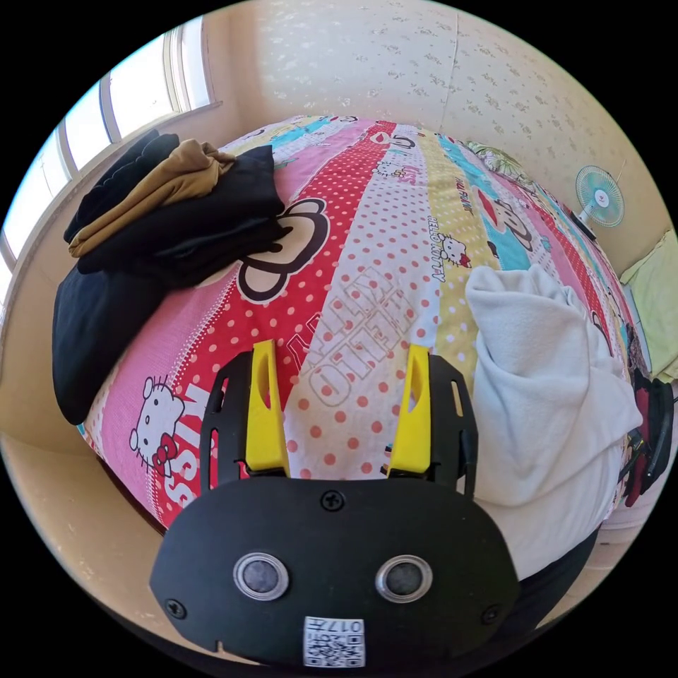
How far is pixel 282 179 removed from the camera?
285 millimetres

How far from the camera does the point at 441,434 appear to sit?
70 mm

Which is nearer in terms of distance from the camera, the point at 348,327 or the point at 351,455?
the point at 351,455

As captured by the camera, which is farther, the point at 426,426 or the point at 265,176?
the point at 265,176

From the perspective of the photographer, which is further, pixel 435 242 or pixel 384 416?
pixel 435 242

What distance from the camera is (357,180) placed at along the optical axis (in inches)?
10.70

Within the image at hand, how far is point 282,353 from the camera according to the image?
148 millimetres

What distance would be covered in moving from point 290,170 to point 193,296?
329mm

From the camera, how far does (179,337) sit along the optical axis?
0.496ft

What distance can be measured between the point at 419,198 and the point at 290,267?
0.242m

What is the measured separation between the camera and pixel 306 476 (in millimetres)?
111

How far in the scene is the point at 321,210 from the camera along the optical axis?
232 millimetres

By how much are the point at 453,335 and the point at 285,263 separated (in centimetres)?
17.5

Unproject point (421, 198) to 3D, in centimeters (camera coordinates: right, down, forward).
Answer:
(12.4, -23.8, 25.4)

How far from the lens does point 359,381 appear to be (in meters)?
0.140

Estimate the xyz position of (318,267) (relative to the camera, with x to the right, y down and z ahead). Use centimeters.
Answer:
(-2.4, -7.7, 18.4)

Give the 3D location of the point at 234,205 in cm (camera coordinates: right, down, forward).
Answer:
(-11.5, -14.9, 16.0)

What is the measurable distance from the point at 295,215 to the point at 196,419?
0.866 ft

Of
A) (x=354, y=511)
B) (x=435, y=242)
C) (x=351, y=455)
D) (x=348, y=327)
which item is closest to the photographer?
(x=354, y=511)

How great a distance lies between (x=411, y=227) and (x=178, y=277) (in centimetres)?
28.1

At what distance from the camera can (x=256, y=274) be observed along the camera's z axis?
0.185 m

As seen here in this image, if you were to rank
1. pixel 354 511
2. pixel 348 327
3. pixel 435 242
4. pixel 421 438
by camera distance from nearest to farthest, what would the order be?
1. pixel 354 511
2. pixel 421 438
3. pixel 348 327
4. pixel 435 242

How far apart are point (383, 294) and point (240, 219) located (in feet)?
0.576
